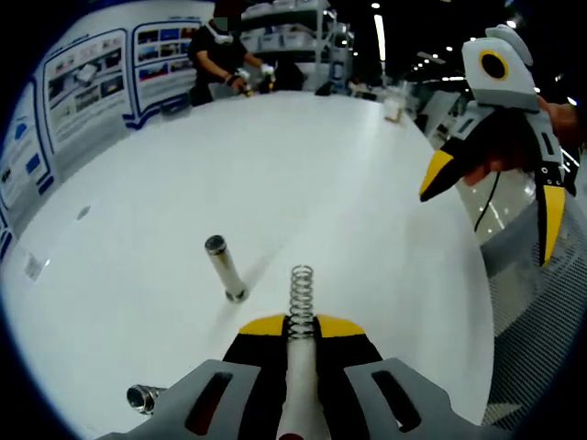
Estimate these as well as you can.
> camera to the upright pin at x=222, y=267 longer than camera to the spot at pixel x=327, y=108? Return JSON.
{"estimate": false}
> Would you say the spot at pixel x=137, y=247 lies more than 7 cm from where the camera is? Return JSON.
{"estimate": true}
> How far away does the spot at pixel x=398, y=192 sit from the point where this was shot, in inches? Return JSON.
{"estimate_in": 9.4}
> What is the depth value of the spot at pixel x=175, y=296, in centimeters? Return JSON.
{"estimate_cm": 12.4}
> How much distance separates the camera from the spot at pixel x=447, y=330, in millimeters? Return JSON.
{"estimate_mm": 104}
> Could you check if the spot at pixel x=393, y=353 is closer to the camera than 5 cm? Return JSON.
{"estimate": false}
